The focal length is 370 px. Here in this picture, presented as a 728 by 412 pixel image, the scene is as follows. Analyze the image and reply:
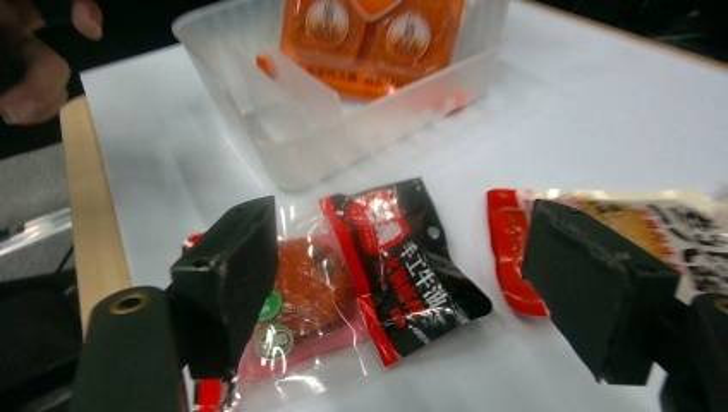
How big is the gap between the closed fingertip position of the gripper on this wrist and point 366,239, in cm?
11.3

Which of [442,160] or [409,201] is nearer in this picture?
[409,201]

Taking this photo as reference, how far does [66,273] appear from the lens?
32.5 centimetres

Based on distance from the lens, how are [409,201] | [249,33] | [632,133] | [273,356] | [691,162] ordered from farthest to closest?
[249,33] > [632,133] > [691,162] > [409,201] > [273,356]

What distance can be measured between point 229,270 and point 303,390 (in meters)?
0.14

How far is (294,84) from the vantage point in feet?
0.92

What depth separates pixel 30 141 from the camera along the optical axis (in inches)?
48.15

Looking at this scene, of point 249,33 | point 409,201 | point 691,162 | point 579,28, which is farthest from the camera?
point 579,28

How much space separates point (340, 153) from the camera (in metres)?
0.27

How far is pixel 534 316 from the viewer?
0.644ft

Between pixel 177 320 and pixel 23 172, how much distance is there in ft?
5.88

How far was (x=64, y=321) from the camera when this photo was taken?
0.880 feet

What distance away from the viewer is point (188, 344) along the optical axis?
71 mm

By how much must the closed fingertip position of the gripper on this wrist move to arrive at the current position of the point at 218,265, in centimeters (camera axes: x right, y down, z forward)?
(-3.5, 0.4, -4.4)

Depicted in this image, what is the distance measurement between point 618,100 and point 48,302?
0.49 meters

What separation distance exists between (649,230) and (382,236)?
0.492ft

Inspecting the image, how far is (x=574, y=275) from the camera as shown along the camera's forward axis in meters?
0.08

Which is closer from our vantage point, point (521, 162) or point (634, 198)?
point (634, 198)

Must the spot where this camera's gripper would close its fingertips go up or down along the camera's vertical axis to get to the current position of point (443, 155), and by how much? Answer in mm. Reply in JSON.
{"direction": "up", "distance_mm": 45}

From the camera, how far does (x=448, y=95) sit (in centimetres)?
29.7

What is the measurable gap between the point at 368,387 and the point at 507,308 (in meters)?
0.09

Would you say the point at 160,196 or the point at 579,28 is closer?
the point at 160,196

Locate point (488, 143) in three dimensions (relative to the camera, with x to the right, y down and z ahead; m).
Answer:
(0.099, -0.049, 0.294)

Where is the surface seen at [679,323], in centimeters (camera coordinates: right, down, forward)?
(5.5, 2.1, 6.5)

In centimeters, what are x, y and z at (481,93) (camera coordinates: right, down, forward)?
(10.4, -9.8, 32.7)

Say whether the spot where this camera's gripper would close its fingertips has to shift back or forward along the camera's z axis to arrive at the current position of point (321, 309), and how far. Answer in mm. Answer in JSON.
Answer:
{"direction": "forward", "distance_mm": 78}

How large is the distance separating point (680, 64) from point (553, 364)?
1.100 ft
